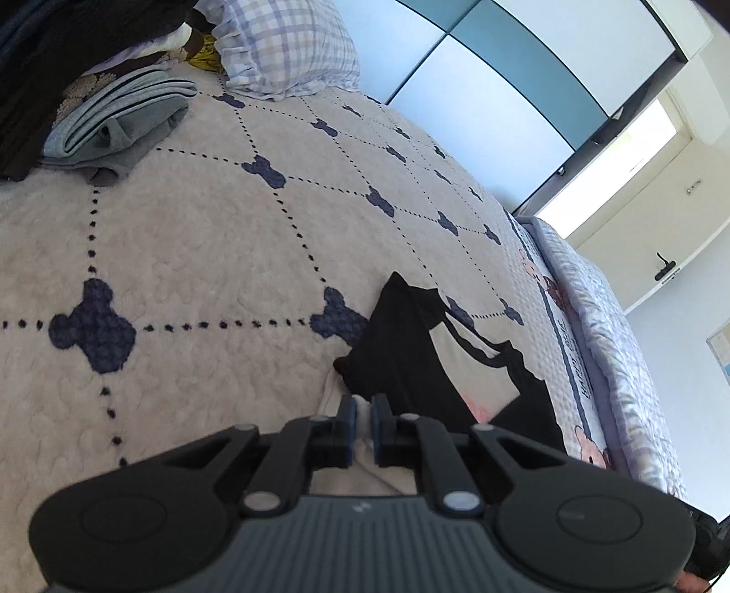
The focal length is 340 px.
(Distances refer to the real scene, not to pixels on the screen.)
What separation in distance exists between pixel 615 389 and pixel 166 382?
2.446ft

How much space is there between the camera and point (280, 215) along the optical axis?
0.339 metres

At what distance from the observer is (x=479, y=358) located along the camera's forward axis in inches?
15.30

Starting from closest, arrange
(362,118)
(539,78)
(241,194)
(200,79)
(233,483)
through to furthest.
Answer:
(233,483) → (241,194) → (200,79) → (362,118) → (539,78)

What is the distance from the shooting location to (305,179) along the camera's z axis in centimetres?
42.0

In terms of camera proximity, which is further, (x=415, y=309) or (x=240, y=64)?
(x=240, y=64)

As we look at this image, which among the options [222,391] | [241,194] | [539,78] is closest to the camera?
[222,391]

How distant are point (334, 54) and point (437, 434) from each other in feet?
3.137

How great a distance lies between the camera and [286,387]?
226 mm

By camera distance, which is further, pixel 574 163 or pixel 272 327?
pixel 574 163

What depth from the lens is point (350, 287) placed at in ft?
1.098

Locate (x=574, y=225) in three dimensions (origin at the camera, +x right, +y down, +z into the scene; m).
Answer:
(1.769, -0.797, 2.353)

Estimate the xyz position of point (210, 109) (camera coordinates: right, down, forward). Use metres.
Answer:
(-0.221, -0.309, 0.392)

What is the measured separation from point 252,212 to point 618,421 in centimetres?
70.8

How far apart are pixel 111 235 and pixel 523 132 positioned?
1724 mm

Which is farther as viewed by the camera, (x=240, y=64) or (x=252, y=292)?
(x=240, y=64)

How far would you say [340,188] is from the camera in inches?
18.07

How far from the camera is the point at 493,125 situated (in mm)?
1348

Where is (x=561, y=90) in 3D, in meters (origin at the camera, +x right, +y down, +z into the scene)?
(0.956, -1.101, 1.136)

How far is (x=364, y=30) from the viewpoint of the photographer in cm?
113.9

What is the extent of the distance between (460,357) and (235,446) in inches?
12.62

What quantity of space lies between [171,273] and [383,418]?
197 mm

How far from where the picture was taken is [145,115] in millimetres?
243
